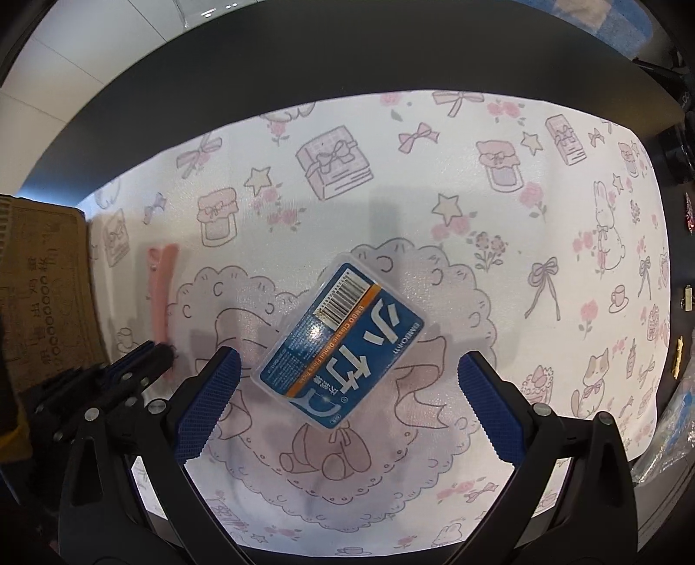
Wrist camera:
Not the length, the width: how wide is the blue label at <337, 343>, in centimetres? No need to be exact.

My estimate is 6 centimetres.

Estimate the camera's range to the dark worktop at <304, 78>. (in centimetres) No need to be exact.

Roughly 15 centimetres from the viewpoint.

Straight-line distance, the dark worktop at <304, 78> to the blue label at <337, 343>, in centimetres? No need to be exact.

It comes to 17 centimetres.

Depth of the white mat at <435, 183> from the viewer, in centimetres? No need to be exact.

The white mat at <435, 183> sits about 14 centimetres away.

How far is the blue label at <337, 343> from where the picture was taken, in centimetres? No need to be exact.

It's roughly 15 centimetres from the lens.

